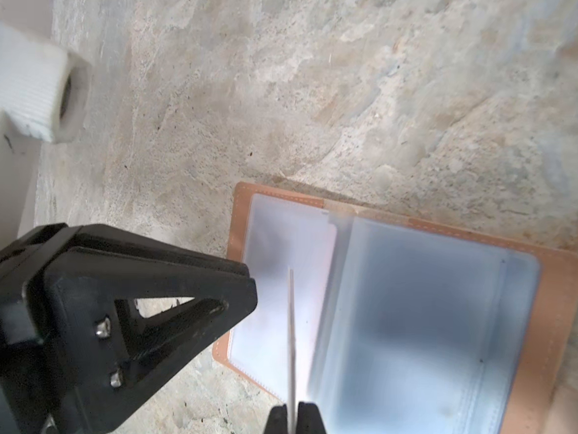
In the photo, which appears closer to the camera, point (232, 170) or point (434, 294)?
point (434, 294)

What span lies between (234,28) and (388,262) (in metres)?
0.172

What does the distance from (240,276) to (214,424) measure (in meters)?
0.122

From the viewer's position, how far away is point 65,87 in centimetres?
12.8

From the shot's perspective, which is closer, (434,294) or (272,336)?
(434,294)

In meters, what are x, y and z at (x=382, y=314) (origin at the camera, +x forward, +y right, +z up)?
(0.149, 0.042, -0.042)

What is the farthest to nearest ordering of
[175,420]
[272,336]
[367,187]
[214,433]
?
[175,420]
[214,433]
[272,336]
[367,187]

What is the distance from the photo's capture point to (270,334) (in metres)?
0.185

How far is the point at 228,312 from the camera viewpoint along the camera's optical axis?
0.520 feet

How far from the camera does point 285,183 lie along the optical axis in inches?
7.44

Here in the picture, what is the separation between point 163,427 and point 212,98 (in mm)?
234

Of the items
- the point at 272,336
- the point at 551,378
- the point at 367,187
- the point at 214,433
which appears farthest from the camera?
the point at 214,433

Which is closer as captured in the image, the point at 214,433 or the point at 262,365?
the point at 262,365

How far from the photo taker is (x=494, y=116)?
0.413 ft

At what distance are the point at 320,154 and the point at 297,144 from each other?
0.017 metres

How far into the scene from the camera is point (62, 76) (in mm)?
125

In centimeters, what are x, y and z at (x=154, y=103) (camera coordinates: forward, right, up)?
(28.2, -11.1, 8.7)

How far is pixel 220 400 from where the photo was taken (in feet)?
0.701

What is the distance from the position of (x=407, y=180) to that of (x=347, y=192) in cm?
3.0

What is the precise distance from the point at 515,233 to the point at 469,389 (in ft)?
0.192

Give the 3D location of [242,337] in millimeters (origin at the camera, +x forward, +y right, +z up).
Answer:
(197, -28, -68)

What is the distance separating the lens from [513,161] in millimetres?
121

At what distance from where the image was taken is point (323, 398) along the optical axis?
0.538 feet
